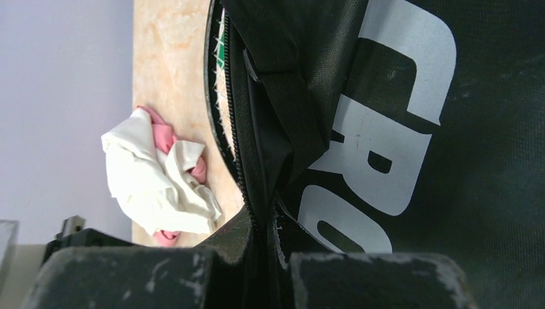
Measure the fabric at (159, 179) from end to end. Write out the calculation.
Actual size ≈ 24.6 cm
Edge pixels: (141, 108), (174, 237)
Apparent size = √((174 − 141)² + (237 − 108)²) = 133 px
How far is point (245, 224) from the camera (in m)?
0.10
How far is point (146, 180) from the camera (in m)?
0.45
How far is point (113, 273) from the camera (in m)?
0.03
